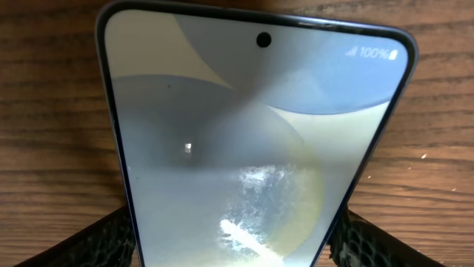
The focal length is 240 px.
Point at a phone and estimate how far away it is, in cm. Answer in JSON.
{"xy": [254, 93], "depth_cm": 6.1}
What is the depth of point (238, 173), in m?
0.074
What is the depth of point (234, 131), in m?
0.067
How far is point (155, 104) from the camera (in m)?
0.063
